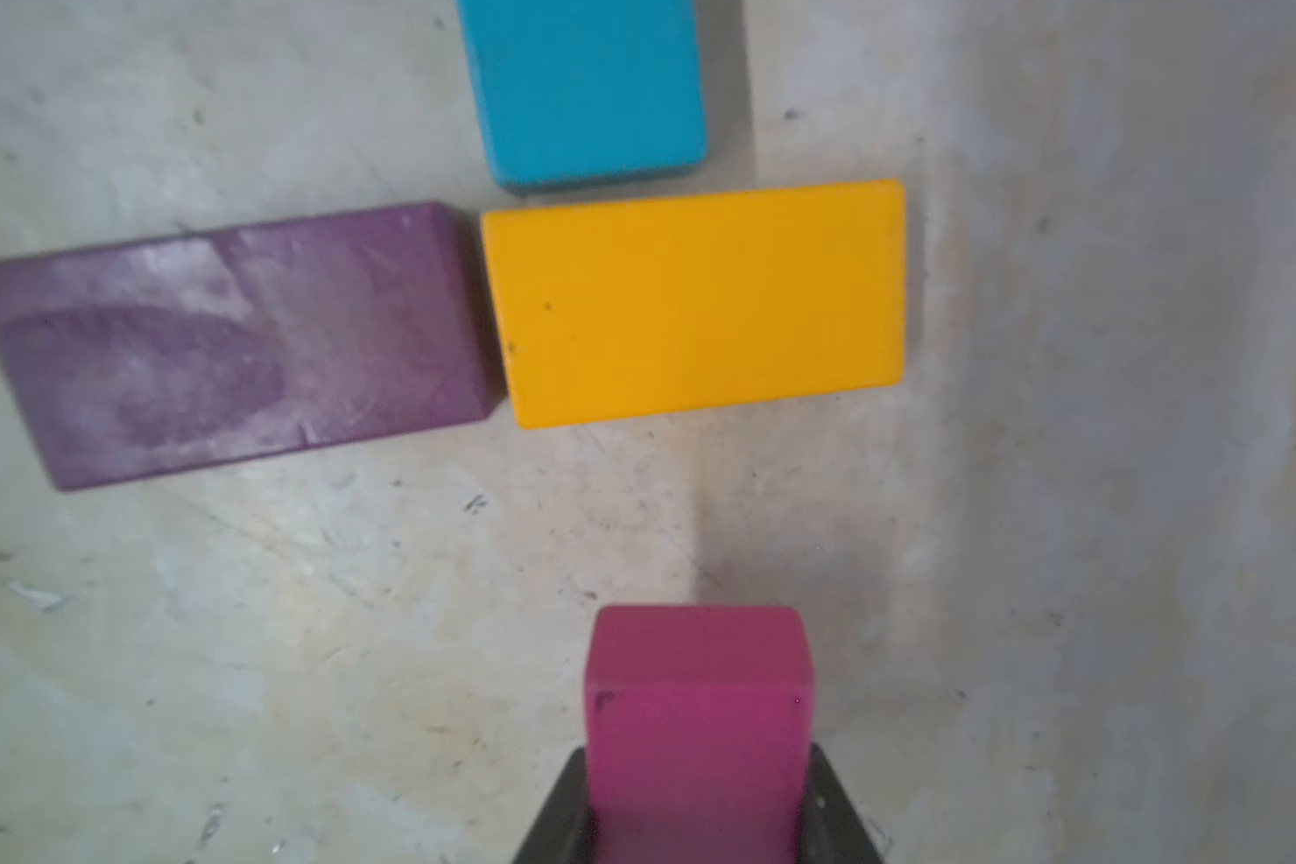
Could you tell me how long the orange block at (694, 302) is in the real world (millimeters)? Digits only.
62
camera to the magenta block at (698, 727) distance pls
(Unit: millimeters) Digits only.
73
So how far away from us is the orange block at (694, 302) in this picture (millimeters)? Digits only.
87
